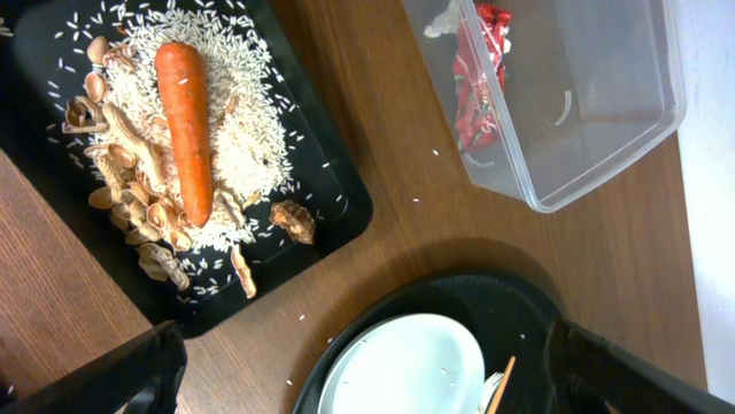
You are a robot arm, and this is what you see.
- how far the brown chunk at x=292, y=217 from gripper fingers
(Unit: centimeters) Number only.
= 22.2
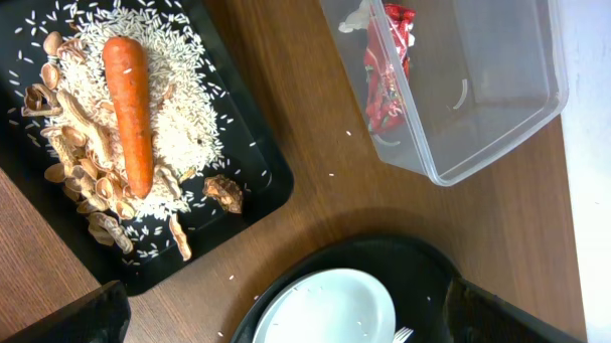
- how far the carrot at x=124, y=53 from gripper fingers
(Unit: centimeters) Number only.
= 23.9
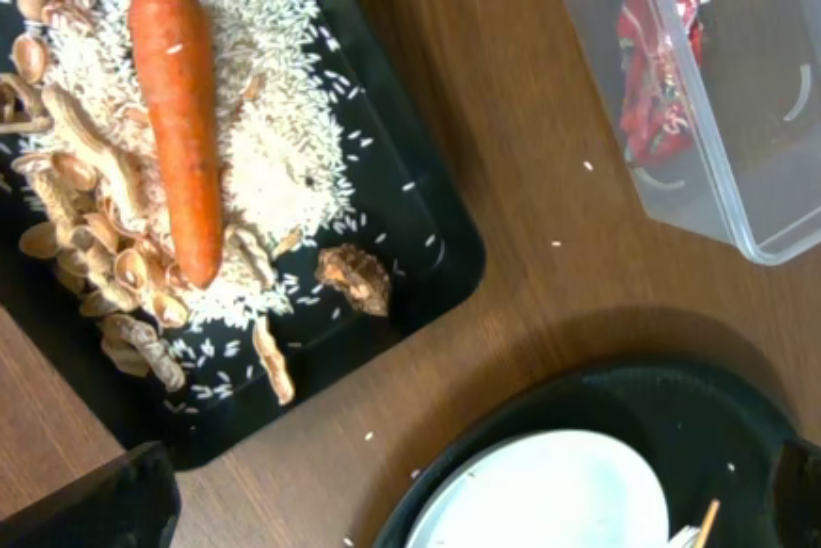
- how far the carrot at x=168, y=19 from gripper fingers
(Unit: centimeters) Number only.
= 23.8
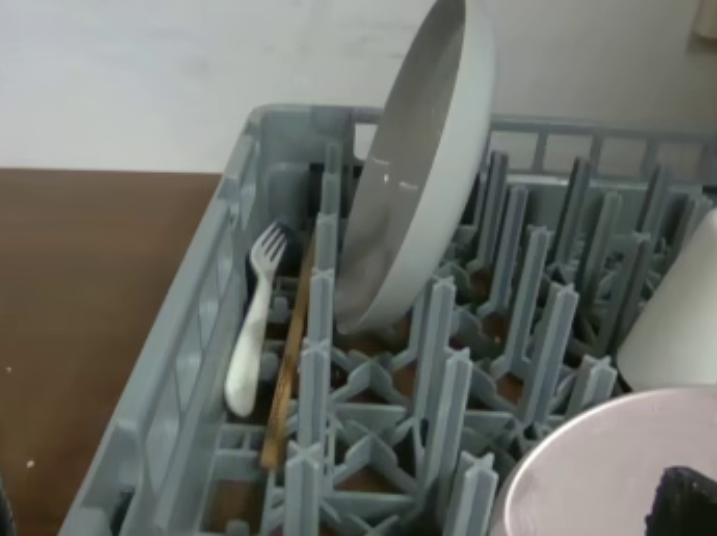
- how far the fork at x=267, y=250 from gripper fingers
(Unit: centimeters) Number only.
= 34.9
